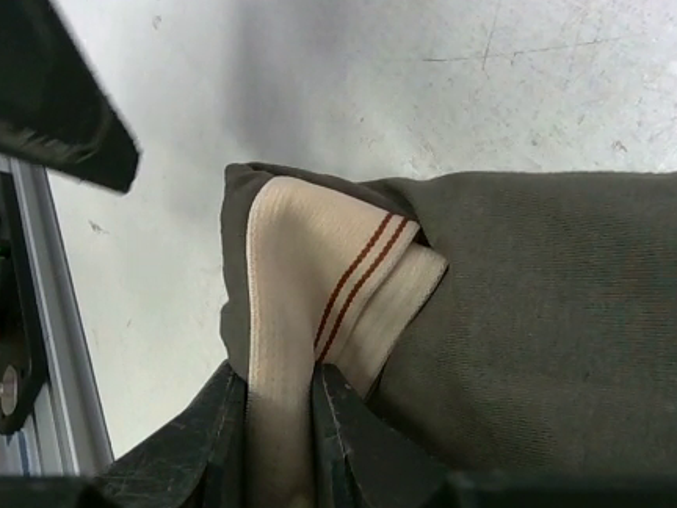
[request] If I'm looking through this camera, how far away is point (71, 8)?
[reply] 40.6 cm
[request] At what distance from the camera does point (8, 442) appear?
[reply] 37.0 cm
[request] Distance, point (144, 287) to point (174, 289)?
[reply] 2.7 cm
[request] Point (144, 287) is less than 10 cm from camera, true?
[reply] no
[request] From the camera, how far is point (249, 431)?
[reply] 12.0 cm
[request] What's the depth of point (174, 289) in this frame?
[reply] 24.4 cm
